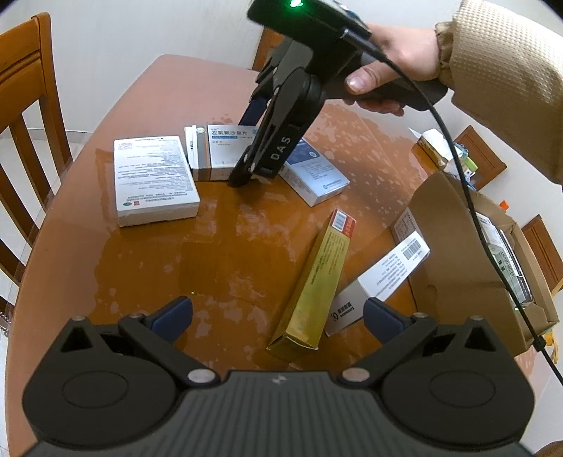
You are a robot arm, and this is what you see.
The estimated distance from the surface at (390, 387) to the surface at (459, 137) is 173.2cm.
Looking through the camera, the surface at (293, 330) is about 15.1cm away.
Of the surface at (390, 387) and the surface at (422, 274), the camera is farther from the surface at (422, 274).
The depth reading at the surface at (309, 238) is 25.9cm.
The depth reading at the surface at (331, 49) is 12.7cm.
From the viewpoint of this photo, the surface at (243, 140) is 26.4cm away.
